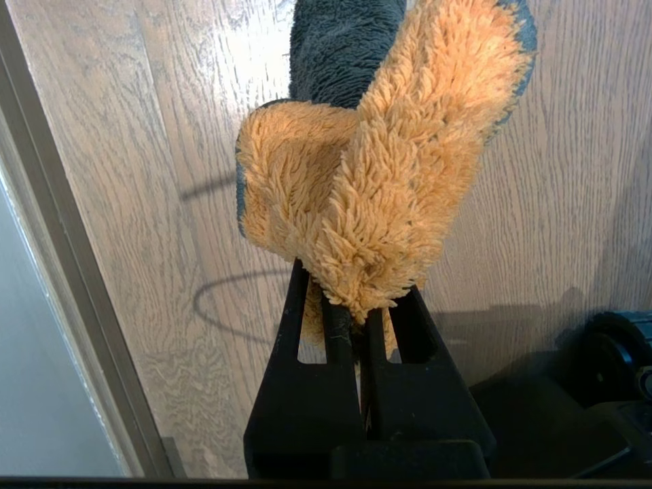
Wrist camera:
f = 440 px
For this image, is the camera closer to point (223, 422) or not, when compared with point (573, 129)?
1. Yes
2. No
2.
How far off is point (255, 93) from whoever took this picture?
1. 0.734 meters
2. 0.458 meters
2.
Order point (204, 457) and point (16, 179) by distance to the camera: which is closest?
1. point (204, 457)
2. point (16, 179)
2.
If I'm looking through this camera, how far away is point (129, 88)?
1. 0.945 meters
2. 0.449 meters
2.
